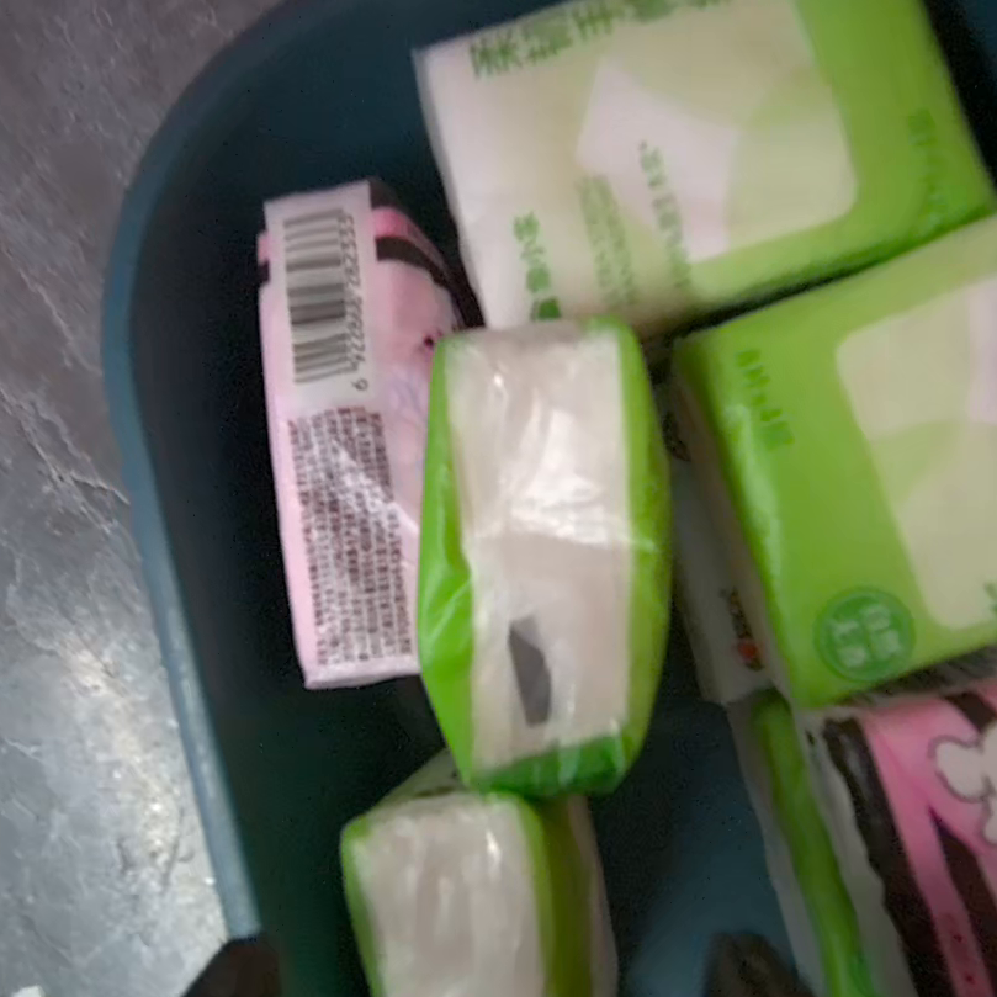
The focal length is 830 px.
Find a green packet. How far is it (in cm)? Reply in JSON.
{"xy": [704, 137], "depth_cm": 12.1}
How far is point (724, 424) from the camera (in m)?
0.116
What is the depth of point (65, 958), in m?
0.183
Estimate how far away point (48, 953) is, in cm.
18.4
